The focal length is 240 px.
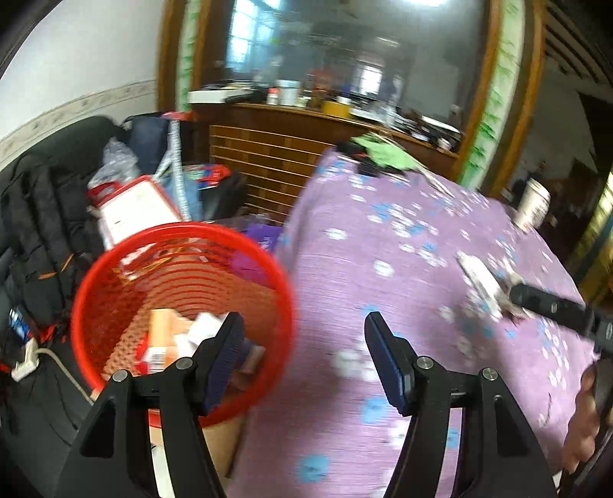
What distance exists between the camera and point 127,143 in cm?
68.8

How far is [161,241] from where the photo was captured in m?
0.225

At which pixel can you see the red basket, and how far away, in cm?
[115,276], 18.7 cm

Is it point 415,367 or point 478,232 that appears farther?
point 478,232

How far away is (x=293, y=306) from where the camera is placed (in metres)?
0.197

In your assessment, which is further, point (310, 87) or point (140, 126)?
point (310, 87)

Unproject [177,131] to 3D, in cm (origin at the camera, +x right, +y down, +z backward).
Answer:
(-51.0, -49.5, -74.4)

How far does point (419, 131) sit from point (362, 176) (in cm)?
50.8

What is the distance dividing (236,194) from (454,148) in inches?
37.47

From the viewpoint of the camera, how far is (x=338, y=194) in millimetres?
422

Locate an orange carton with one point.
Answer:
[163,337]

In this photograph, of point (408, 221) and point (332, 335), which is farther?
point (408, 221)

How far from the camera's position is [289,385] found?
16.9 centimetres

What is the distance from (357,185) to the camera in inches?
18.52

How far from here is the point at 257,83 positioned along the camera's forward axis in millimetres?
871

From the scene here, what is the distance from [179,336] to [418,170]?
720 millimetres

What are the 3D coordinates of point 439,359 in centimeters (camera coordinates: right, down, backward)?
(14.4, 11.1, -20.3)

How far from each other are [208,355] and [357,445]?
146 millimetres

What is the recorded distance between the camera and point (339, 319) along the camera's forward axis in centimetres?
22.5
